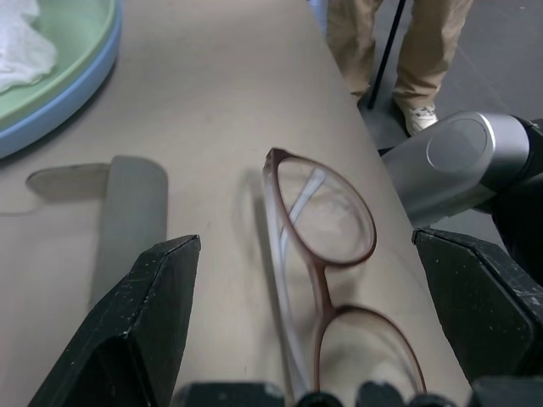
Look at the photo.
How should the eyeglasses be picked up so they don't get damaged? Grip them gently by the frame and avoid squeezing or touching the lenses.
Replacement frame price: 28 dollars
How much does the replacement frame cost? The replacement frame costs 28 dollars.
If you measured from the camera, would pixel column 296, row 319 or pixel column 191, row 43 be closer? pixel column 296, row 319
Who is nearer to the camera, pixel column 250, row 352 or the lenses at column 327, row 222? pixel column 250, row 352
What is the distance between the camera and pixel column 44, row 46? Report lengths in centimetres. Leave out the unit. 19.2
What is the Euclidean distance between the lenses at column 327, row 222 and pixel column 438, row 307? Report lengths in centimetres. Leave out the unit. 6.0
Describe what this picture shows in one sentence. A dark two-fingered gripper is held over a pair of brown-framed glasses on a pale table, with green and blue dishes at the upper left and a person's legs in the background.
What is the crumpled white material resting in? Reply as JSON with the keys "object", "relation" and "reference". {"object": "crumpled white material", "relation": "in", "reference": "light green dish"}
